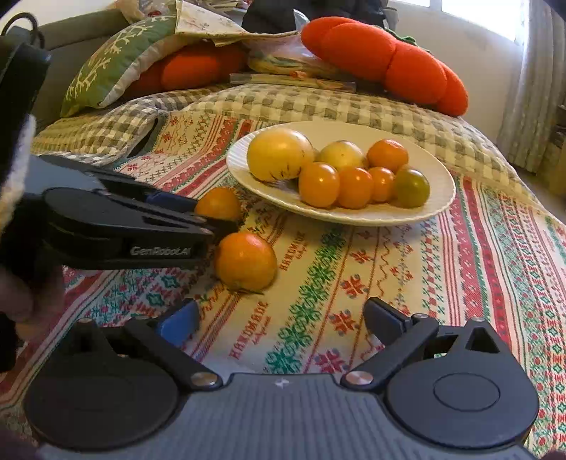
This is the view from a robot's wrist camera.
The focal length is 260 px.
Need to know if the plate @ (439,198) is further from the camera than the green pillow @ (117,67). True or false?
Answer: false
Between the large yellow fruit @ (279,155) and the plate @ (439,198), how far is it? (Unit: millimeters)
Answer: My estimate is 134 mm.
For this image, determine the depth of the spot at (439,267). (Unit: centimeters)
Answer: About 18.5 cm from the camera.
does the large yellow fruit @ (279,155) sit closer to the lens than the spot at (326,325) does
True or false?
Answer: false
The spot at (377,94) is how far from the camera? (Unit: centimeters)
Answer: About 40.5 cm from the camera.
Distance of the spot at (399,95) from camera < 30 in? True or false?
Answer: true
